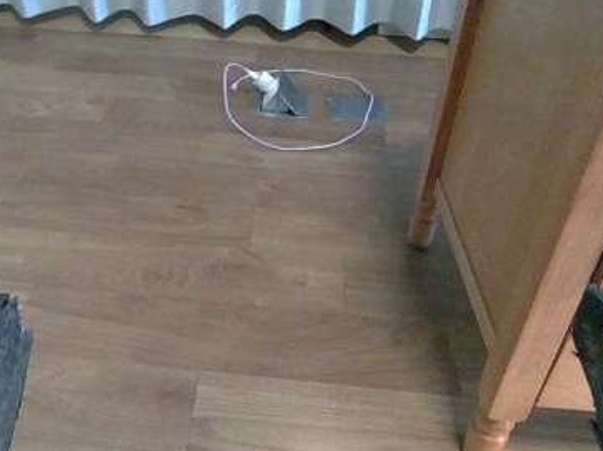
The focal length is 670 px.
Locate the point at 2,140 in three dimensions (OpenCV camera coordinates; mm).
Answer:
(-547, -155, 1159)

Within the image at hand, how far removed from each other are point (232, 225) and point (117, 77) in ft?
1.906

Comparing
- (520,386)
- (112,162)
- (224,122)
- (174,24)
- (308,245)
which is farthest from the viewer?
(174,24)

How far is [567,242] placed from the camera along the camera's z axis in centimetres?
52.4

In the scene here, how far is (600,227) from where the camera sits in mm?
514

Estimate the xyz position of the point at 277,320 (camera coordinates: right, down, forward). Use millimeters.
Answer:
(-33, 124, 882)

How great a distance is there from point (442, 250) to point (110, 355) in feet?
1.698

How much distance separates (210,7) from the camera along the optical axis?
1.619 m

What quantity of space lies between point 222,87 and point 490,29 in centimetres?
79.5

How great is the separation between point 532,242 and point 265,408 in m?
0.357

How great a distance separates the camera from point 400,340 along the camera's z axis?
87.5cm

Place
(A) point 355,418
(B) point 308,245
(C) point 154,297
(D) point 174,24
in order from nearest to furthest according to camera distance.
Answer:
(A) point 355,418 < (C) point 154,297 < (B) point 308,245 < (D) point 174,24

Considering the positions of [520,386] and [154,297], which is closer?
[520,386]

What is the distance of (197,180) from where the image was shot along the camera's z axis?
1120mm

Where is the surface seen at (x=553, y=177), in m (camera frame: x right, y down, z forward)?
(0.194, -0.038, 0.536)

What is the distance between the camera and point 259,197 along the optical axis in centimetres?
110.3

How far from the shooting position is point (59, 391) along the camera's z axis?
0.748 m

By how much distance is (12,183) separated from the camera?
3.473 ft

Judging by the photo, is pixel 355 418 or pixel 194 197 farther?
pixel 194 197

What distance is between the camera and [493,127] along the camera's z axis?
70.7cm

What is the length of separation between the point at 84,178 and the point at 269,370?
19.62 inches

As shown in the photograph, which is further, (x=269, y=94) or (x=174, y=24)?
(x=174, y=24)

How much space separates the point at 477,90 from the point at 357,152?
49.3cm
